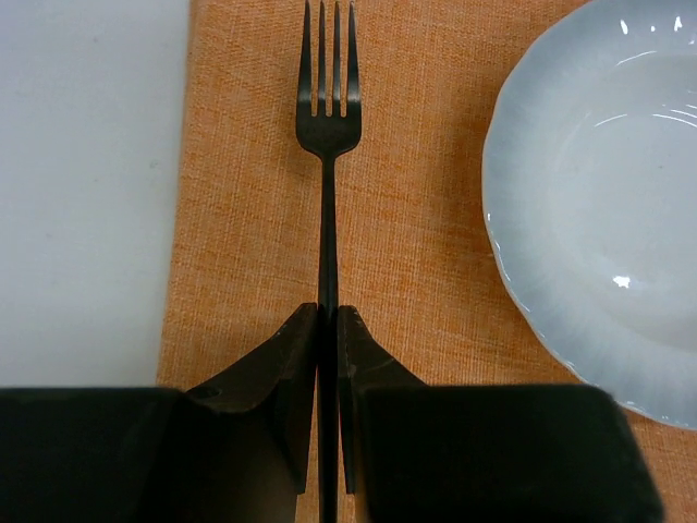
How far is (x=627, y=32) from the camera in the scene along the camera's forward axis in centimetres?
18.0

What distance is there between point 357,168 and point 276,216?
1.75 inches

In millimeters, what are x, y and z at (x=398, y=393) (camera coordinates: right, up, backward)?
(4, -10, -34)

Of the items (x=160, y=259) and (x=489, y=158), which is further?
(x=160, y=259)

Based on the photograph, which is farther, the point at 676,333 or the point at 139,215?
the point at 139,215

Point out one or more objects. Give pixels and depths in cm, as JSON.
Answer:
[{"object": "black fork", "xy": [327, 131], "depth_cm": 16.5}, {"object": "orange placemat", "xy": [251, 218], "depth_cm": 18.8}, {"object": "white plate", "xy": [599, 207], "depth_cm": 19.2}]

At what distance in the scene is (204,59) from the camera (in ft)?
0.62

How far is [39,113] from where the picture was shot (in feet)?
0.70

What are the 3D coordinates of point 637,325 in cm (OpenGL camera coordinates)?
(12.0, -2.4, -17.7)

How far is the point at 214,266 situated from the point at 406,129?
4.34 inches

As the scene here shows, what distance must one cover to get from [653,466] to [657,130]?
150 millimetres

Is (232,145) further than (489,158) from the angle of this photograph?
Yes

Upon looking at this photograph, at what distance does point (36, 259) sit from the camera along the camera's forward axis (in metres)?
0.20

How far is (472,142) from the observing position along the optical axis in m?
0.20

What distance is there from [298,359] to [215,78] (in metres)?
0.15

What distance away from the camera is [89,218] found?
20.7 cm

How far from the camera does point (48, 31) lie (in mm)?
220

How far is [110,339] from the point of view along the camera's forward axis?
0.20 m
